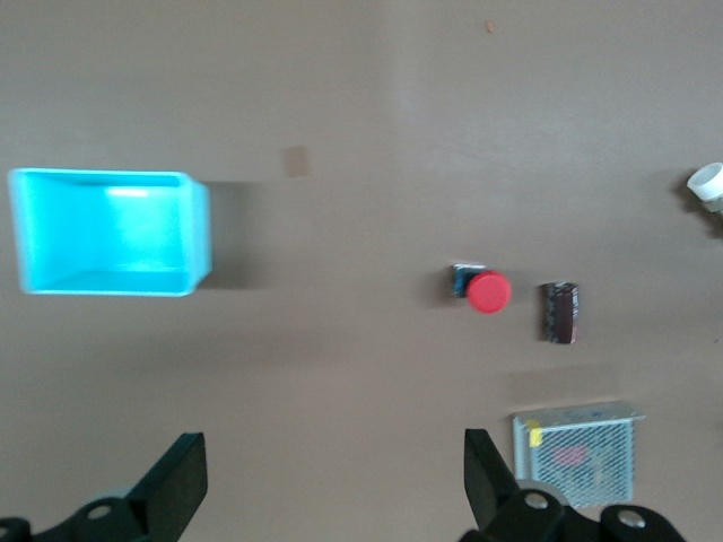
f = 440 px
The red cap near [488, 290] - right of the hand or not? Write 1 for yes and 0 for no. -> 1
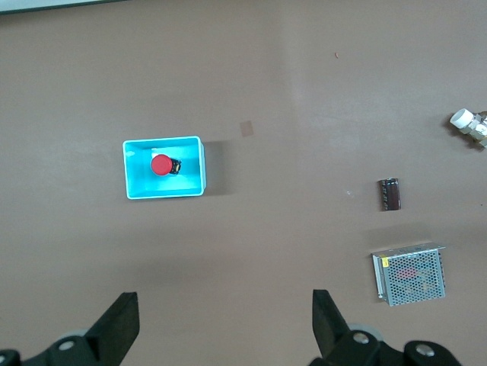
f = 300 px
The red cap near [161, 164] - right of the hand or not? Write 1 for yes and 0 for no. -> 0
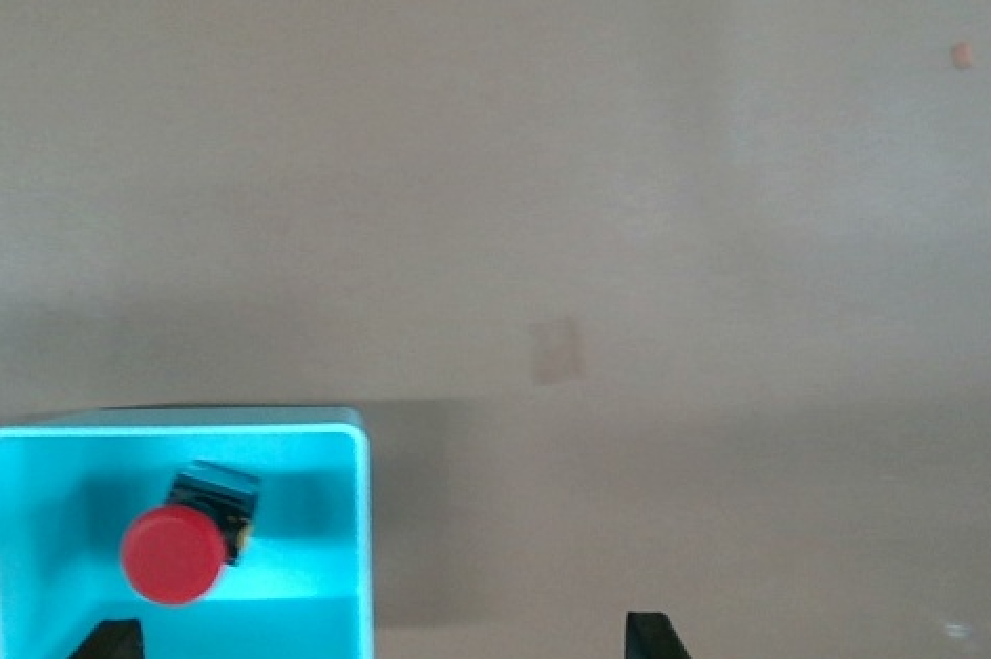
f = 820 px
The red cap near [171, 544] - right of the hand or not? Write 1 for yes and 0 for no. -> 0
